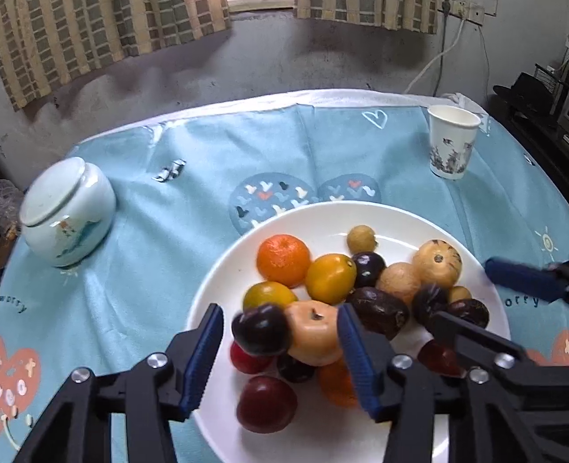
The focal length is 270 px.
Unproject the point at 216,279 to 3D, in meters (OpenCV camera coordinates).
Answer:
(-0.053, 0.037, 0.205)

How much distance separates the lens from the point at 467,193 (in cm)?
28.4

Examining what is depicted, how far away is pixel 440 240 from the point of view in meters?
0.208

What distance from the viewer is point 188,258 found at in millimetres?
249

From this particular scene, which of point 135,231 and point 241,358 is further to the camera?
point 135,231

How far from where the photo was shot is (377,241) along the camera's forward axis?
242mm

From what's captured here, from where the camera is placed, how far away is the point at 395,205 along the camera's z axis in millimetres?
281

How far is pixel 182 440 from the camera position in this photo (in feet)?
0.476

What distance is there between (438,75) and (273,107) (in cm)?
81.8

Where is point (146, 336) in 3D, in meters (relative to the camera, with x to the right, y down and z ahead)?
(-0.120, 0.090, 0.201)

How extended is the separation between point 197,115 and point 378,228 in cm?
35.8

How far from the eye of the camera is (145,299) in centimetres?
22.3

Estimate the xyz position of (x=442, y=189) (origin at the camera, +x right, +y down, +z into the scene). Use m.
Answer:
(0.195, -0.053, 0.291)

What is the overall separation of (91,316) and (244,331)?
188 millimetres

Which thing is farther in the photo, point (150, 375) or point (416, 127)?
point (416, 127)

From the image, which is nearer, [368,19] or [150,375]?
[150,375]

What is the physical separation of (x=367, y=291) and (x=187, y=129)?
1.198 ft

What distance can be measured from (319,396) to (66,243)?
11.13 inches

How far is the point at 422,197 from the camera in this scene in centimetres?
28.6

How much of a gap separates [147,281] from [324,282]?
168 millimetres

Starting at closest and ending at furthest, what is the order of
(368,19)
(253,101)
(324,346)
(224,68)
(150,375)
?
(150,375) → (324,346) → (253,101) → (368,19) → (224,68)

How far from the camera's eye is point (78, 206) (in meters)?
0.225

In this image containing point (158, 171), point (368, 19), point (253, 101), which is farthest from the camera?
point (368, 19)
